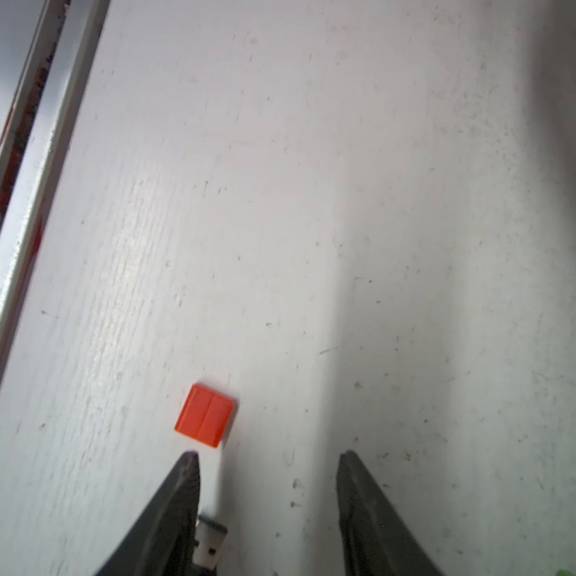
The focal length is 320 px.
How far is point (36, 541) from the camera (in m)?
0.112
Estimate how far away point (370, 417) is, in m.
0.132
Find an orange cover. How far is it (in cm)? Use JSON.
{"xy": [205, 416], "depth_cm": 11.7}
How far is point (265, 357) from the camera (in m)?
0.130
